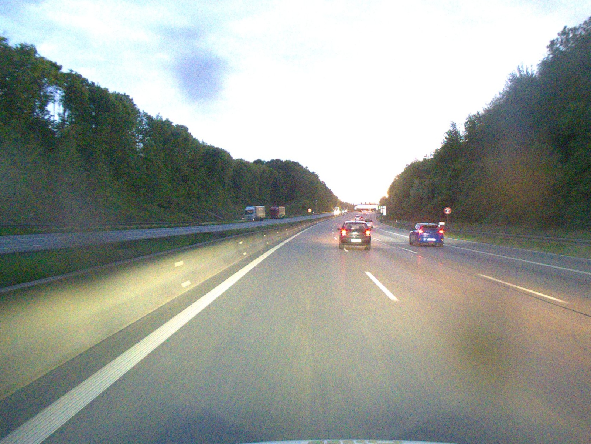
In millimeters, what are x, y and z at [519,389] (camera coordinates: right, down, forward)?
(2088, 1488, 5473)

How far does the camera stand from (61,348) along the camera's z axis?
6324 mm

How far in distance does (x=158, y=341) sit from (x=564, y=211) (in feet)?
181

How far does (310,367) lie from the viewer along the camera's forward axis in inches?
249

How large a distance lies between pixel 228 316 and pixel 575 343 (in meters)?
5.16

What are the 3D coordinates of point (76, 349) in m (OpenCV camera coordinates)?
(-2.38, 1.32, 6.63)

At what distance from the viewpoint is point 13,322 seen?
223 inches

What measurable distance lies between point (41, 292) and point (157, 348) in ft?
4.99

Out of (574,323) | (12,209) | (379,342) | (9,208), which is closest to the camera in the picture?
(379,342)

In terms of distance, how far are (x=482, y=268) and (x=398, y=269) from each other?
3.12 m

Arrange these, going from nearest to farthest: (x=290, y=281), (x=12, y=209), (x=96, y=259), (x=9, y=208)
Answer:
(x=96, y=259), (x=290, y=281), (x=12, y=209), (x=9, y=208)

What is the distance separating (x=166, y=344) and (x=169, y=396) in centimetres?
227

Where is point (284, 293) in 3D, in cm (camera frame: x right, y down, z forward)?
(-23, 141, 1247)

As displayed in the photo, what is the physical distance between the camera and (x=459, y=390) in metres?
5.43

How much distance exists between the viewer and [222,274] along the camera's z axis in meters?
16.3

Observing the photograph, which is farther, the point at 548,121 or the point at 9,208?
the point at 9,208

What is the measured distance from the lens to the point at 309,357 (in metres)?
6.74

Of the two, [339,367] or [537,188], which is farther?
[537,188]

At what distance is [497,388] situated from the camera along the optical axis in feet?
18.0

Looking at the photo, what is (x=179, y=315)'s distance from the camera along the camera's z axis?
31.5 ft

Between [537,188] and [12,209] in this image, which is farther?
[12,209]

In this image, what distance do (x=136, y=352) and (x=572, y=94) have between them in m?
63.1

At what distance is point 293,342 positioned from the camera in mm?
7643
